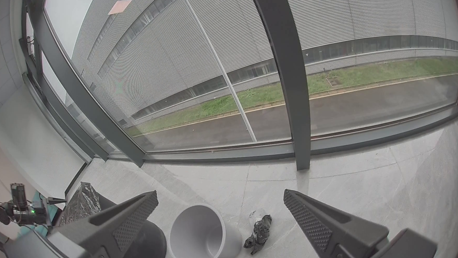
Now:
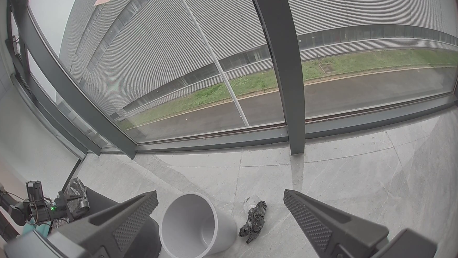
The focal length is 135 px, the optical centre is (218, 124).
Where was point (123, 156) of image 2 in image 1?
[130, 163]
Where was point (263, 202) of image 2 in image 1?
[269, 216]
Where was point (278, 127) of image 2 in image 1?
[284, 144]
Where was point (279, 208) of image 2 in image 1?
[284, 222]
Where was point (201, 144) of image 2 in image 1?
[208, 154]
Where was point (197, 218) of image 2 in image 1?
[202, 228]
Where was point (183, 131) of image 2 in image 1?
[190, 141]
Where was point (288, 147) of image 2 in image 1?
[294, 163]
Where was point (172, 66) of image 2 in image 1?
[181, 78]
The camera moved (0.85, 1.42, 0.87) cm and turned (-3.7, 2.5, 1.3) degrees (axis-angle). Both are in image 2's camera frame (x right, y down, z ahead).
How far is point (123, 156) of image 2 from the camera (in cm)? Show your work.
In image 1: (130, 163)
Lens distortion: too large to triangulate
Depth by eye ≈ 134.4 cm
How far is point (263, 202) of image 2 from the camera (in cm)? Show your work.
In image 1: (269, 216)
Lens distortion: too large to triangulate
Depth by eye ≈ 49.1 cm
